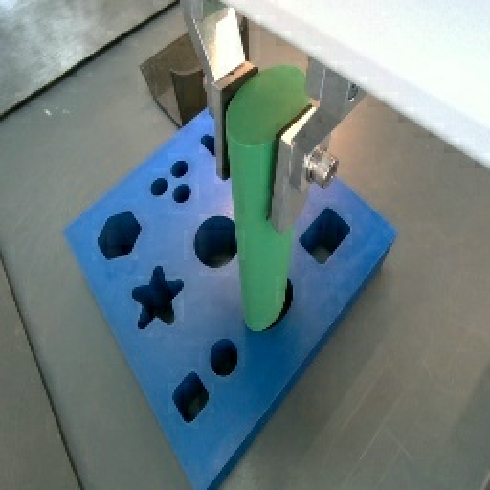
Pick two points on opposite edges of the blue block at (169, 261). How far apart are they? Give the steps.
True span ≈ 23.7 cm
Edge pixels: (94, 205), (307, 364)
Span in the image = √((307 - 94)² + (364 - 205)²) = 266 px
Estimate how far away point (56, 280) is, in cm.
33.3
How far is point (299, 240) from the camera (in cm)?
27.4
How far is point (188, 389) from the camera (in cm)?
24.6
